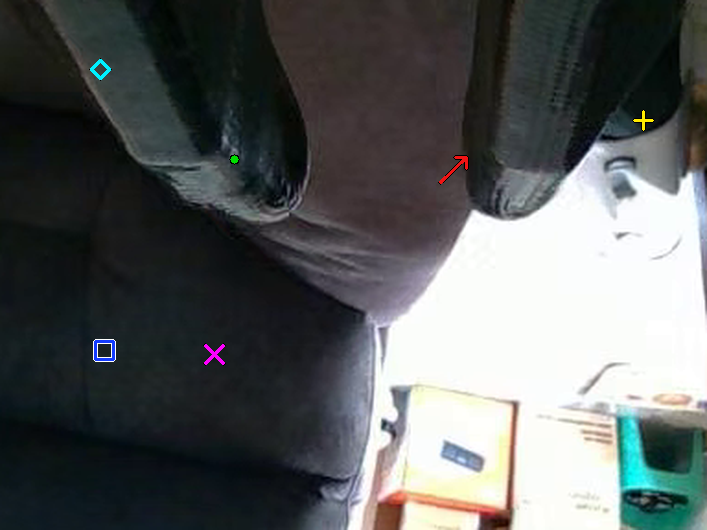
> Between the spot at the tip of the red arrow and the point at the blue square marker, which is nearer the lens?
spot at the tip of the red arrow
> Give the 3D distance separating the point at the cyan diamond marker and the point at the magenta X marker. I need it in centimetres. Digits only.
69.1
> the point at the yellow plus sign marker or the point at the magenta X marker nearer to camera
point at the magenta X marker
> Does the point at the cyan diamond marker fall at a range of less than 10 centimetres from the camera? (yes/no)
yes
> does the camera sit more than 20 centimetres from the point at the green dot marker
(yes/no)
no
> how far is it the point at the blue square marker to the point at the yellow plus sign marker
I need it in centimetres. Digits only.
72.2
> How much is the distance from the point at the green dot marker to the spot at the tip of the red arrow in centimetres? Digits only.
3.1
